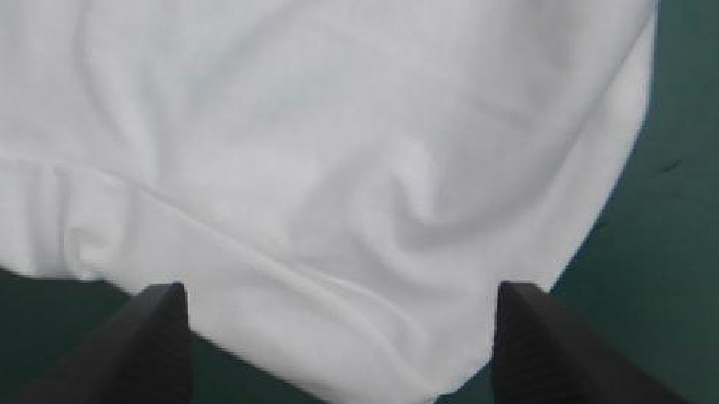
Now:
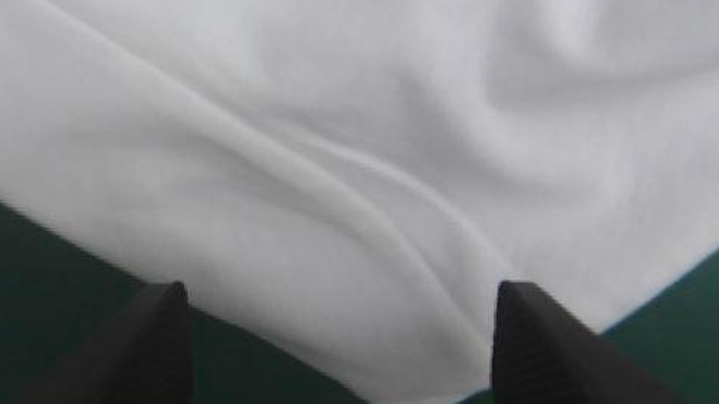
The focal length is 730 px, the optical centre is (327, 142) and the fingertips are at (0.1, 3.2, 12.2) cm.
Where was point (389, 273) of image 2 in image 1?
[367, 344]
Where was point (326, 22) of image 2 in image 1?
[316, 215]
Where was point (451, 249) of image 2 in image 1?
[398, 329]
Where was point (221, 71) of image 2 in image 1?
[273, 243]
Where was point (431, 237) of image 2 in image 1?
[386, 324]
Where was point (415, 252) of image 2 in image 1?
[379, 332]
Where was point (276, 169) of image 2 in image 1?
[303, 290]
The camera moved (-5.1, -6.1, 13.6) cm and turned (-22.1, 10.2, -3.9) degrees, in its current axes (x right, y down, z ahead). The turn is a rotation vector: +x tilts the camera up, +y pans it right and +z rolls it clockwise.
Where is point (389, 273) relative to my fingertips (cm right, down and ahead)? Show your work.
Same point in image 1: (367, 344)
Lens distortion: small
Without the rotation = (367, 344) rotated by (22.1, -10.2, 3.9) degrees = (232, 55)
Disparity in y = 55 - 273 = -218 px
Pixels from centre = 55 - 142 = -87 px
Depth = (focal length * move down - pixels from centre * move ahead) / disparity = (730 * (-6.1) - (-87) * 13.6) / (-218) = (-4453 - (-1183.2)) / (-218) = -3269.8 / (-218) = 15.0 cm
Right of the camera = (x - centre x) * depth / focal length = (389 - 327) * 15.0 / 730 = 1.3 cm
Down from the camera = (y - centre y) * depth / focal length = (273 - 142) * 15.0 / 730 = 2.7 cm
From the fingertips = (right, down, depth) - fingertips = (1.3, 2.7, 15.0) - (0.1, 3.2, 12.2) = (1.2, -0.5, 2.8) cm
Between the fingers? no
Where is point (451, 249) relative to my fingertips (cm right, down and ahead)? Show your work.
Same point in image 1: (398, 329)
Lens distortion: small
Without the rotation = (398, 329) rotated by (22.1, -10.2, 3.9) degrees = (263, 42)
Disparity in y = 42 - 249 = -207 px
Pixels from centre = 42 - 142 = -100 px
Depth = (focal length * move down - pixels from centre * move ahead) / disparity = (730 * (-6.1) - (-100) * 13.6) / (-207) = (-4453 - (-1360)) / (-207) = -3093 / (-207) = 14.9 cm
Right of the camera = (x - centre x) * depth / focal length = (451 - 327) * 14.9 / 730 = 2.5 cm
Down from the camera = (y - centre y) * depth / focal length = (249 - 142) * 14.9 / 730 = 2.2 cm
From the fingertips = (right, down, depth) - fingertips = (2.5, 2.2, 14.9) - (0.1, 3.2, 12.2) = (2.4, -1.0, 2.7) cm
Between the fingers? no
